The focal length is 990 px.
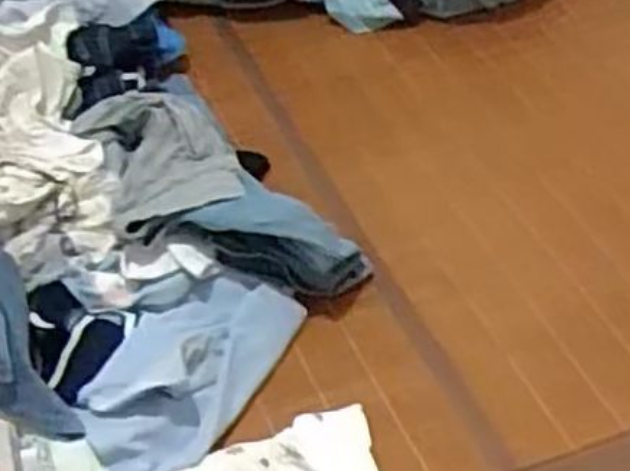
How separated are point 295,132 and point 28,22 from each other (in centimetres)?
39.6

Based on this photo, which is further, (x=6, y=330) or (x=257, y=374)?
(x=257, y=374)

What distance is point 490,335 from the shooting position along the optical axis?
1190mm

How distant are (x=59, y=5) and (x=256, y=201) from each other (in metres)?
0.458

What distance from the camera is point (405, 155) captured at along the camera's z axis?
1.371m

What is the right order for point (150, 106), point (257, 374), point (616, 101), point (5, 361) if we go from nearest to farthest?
point (5, 361), point (257, 374), point (150, 106), point (616, 101)

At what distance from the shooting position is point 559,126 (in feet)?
4.552

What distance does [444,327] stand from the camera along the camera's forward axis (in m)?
1.200

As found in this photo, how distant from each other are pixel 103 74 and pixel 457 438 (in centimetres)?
63.9

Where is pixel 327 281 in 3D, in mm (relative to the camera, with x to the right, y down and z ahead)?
(14, 53, 1145)

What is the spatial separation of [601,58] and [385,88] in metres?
0.311

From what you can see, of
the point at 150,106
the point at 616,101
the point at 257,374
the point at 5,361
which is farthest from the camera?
the point at 616,101

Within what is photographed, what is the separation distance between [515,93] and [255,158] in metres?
0.398

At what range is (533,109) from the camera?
1.413 m

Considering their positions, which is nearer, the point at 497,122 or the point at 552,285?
the point at 552,285

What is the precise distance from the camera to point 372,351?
1.122m

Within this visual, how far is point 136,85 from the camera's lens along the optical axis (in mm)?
1275

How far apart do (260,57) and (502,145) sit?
0.383 metres

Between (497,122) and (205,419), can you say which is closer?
(205,419)

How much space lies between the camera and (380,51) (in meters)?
1.496

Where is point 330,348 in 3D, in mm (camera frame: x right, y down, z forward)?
(17, 128, 1121)

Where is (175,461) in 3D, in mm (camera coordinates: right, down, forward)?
(-141, 229, 993)

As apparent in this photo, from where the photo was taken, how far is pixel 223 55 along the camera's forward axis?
1480mm
